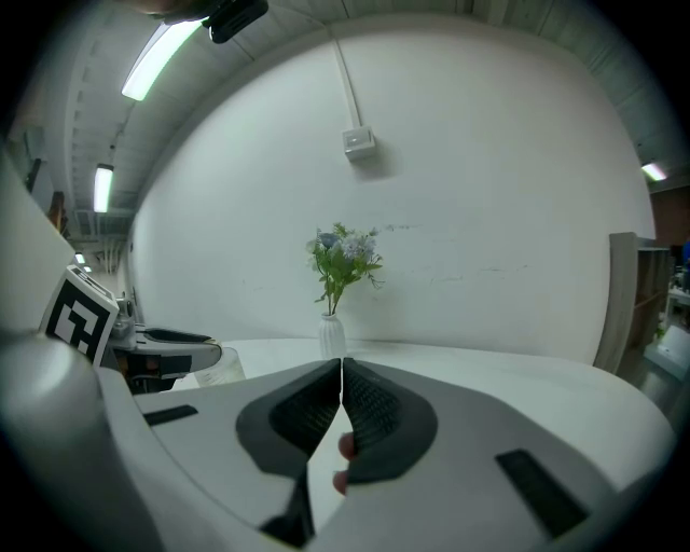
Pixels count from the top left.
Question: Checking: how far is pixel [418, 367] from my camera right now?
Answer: 295 mm.

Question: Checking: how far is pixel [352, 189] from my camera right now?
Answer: 416 mm.

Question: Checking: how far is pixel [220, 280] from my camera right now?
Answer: 614 mm.

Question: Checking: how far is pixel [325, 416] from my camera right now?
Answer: 81 mm.

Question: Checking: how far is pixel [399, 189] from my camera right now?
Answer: 381 mm.

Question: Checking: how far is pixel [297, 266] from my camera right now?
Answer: 490 mm.

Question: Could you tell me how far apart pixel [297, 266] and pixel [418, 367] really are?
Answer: 420 mm.

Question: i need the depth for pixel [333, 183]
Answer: 429 mm.

